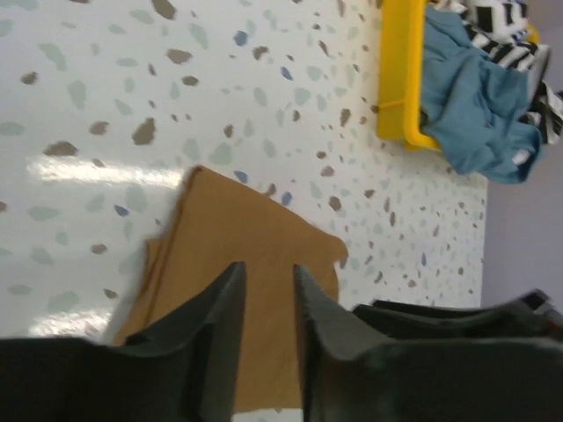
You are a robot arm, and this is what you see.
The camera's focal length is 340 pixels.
the surface at column 39, row 247 camera depth: 228 millimeters.
distance from camera to the surface at column 69, row 55: 233 millimeters.
farther of the surface at column 391, row 311 and the surface at column 176, row 334: The surface at column 391, row 311.
d(the surface at column 69, row 55, the surface at column 39, row 247): 133 millimeters.
